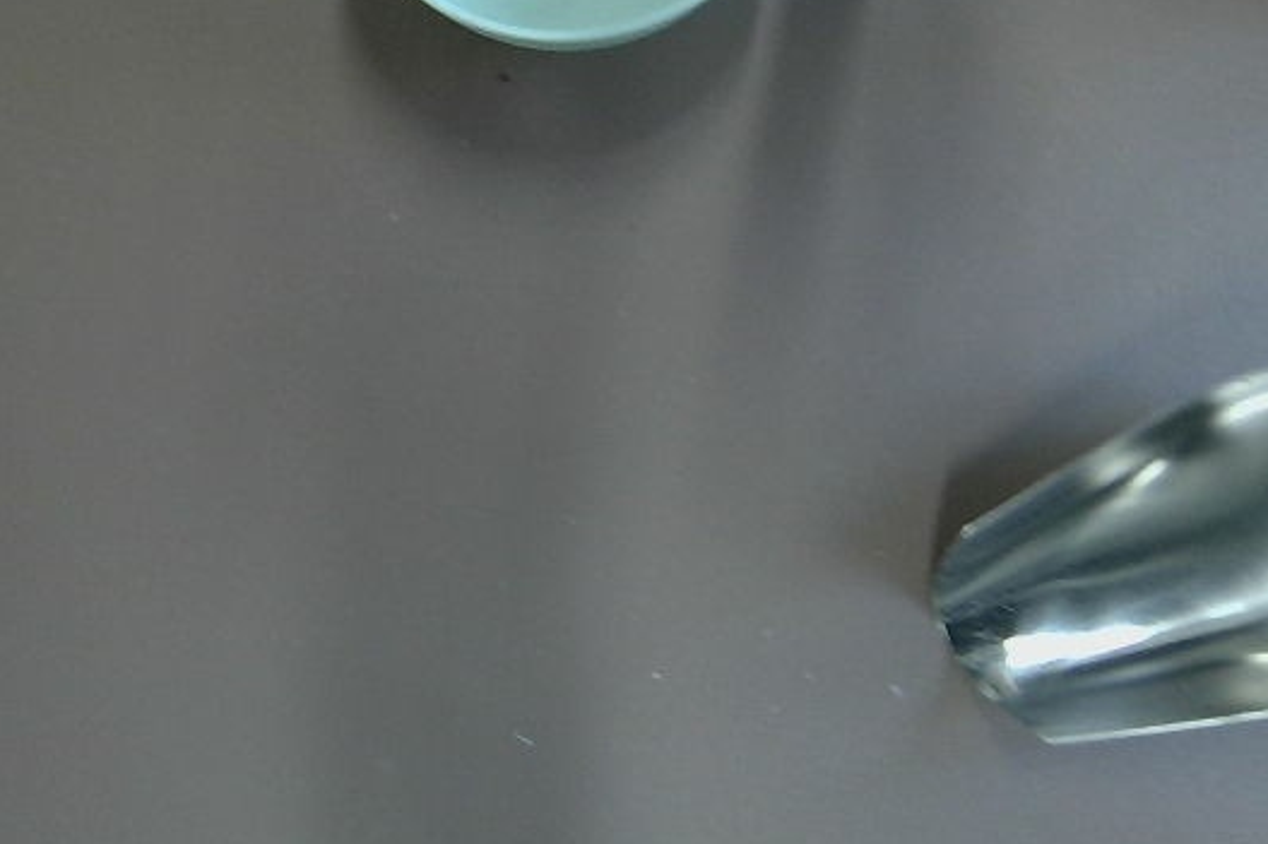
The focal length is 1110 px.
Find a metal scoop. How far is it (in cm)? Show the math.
Pixel: (1156, 590)
Edge pixels: (1132, 430), (1168, 729)
Apparent size = √((1168 - 1132)² + (729 - 430)²) = 301 px
Actual size ≈ 9.1 cm
Depth = focal length × actual size / apparent size = 1110 × 9.1 / 301 = 33.6 cm
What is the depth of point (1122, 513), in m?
0.330
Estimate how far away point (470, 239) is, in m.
0.362
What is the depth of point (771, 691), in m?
0.351
